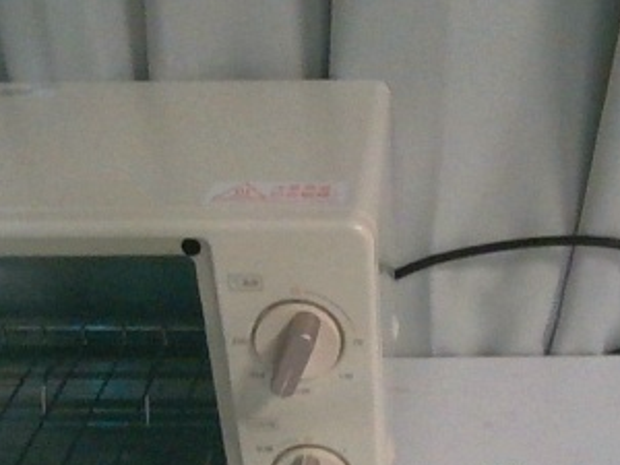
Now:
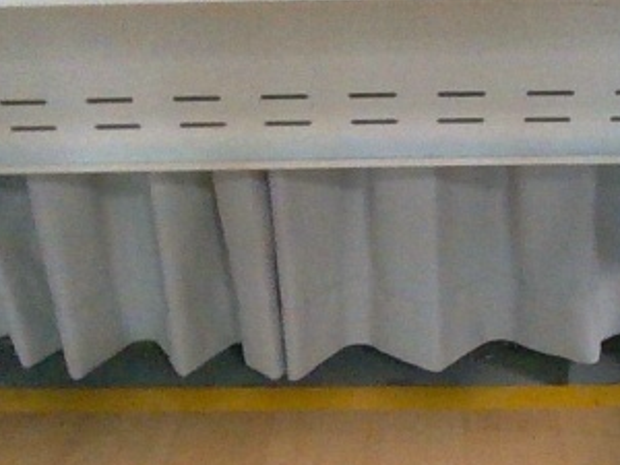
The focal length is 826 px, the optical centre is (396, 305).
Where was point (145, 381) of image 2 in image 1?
hidden
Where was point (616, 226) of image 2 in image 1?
hidden
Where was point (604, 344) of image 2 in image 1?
hidden
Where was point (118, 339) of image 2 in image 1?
hidden
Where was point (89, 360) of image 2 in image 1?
hidden
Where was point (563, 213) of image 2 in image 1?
hidden
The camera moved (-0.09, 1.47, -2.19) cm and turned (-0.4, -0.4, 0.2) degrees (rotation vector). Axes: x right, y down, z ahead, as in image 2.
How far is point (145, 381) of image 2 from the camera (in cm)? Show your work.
Same point in image 1: hidden, so can't triangulate
Depth by eye ~ 107.0 cm
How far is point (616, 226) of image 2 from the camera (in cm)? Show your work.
Same point in image 1: hidden, so can't triangulate
Depth by eye ~ 100.0 cm
